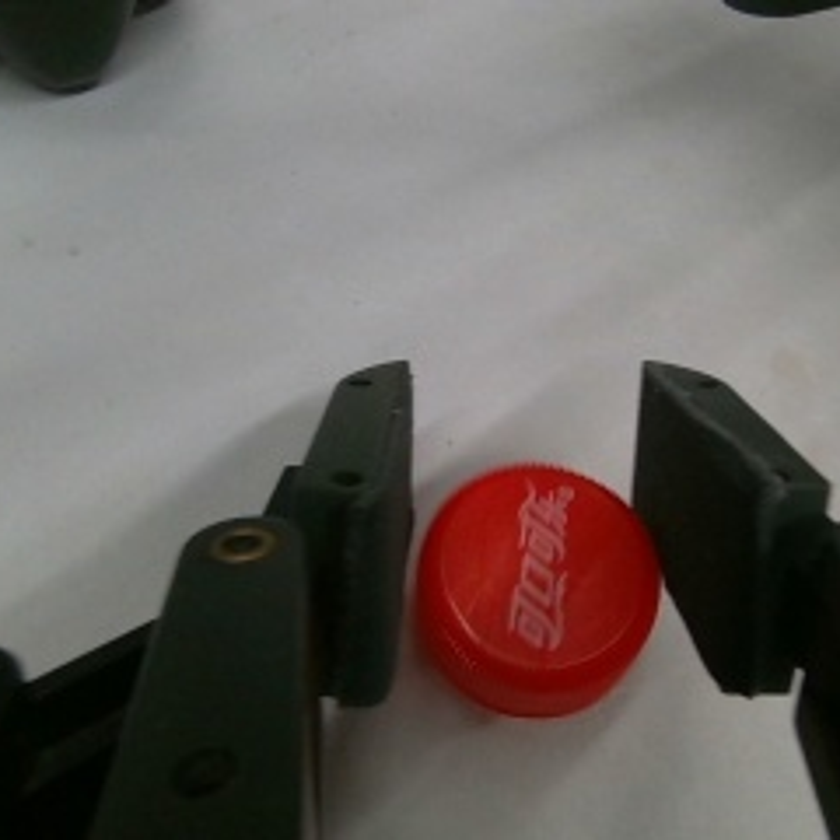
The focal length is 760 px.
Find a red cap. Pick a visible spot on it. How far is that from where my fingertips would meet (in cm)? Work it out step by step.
Where the fingertips would meet: pixel (537, 470), depth ~ 11.4 cm
Red cap: pixel (537, 589), depth ~ 8.7 cm
Ahead = object depth - fingertip depth = 8.7 - 11.4 = -2.7 cm
Right of the fingertips ~ -0.2 cm
Down from the fingertips ~ 1.2 cm
Total distance = sqrt(ahead**2 + right**2 + down**2) = sqrt((-2.7)**2 + (-0.2)**2 + 1.2**2) = 3.0 cm
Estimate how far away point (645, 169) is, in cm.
15.5
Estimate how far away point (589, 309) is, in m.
0.14
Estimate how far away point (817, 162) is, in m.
0.17
